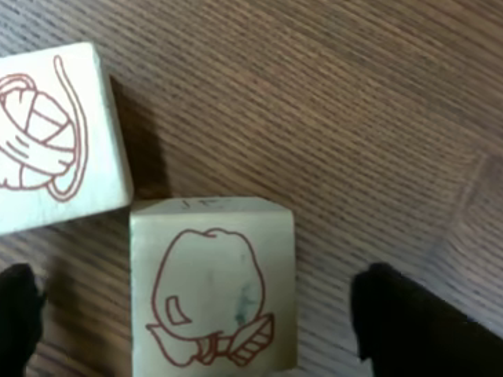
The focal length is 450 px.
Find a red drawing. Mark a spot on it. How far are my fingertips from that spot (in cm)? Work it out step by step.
Where the fingertips would meet: at (198, 288), depth ≈ 9.5 cm
Red drawing: at (29, 138), depth ≈ 7.8 cm
Forward = object depth - fingertip depth = 7.8 - 9.5 = -1.7 cm
Right of the fingertips ≈ -2.9 cm
Down from the fingertips ≈ -3.2 cm
Straight-line distance = sqrt(forward^2 + right^2 + down^2) = sqrt((-1.7)^2 + (-2.9)^2 + (-3.2)^2) = 4.6 cm
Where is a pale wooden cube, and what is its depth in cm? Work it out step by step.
Pixel: (212, 244)
Edge pixels: (131, 286), (294, 286)
Size in the image = 294 - 131 = 163 px
True size ≈ 2.9 cm
Distance = focal length * true size / size in the image = 450 * 2.9 / 163 = 8.0 cm
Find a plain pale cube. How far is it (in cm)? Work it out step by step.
Pixel: (24, 106)
Edge pixels: (13, 56), (49, 223)
Size in the image = sqrt((49 - 13)^2 + (223 - 56)^2) = 171 px
True size ≈ 3.0 cm
Distance = focal length * true size / size in the image = 450 * 3.0 / 171 = 7.9 cm
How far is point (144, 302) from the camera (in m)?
0.079
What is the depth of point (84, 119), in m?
0.079
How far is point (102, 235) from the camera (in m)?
0.108
